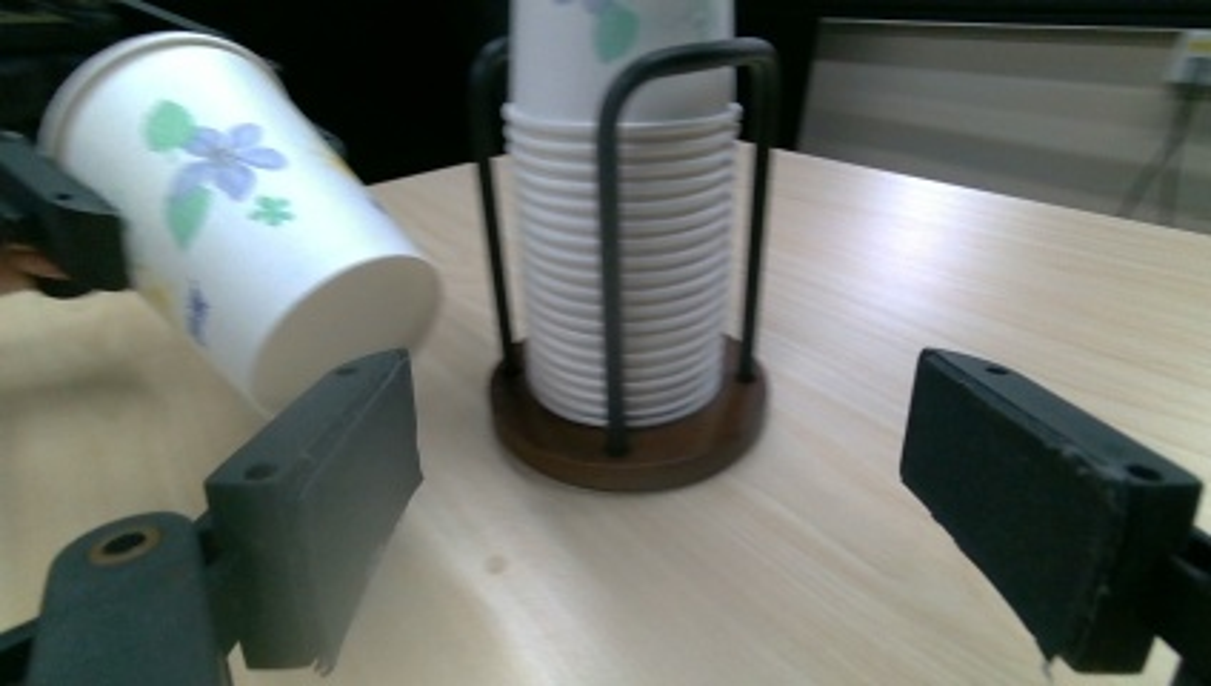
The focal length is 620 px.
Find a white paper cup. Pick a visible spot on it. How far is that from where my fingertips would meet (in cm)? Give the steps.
Where the fingertips would meet: at (653, 378), depth ≈ 11.2 cm
White paper cup: at (278, 267), depth ≈ 13.4 cm
Forward = object depth - fingertip depth = 13.4 - 11.2 = 2.2 cm
Right of the fingertips ≈ -7.9 cm
Down from the fingertips ≈ -2.3 cm
Straight-line distance = sqrt(forward^2 + right^2 + down^2) = sqrt(2.2^2 + (-7.9)^2 + (-2.3)^2) = 8.5 cm
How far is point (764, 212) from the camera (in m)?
0.202
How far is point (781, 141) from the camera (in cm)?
145.6
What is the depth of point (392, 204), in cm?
47.2
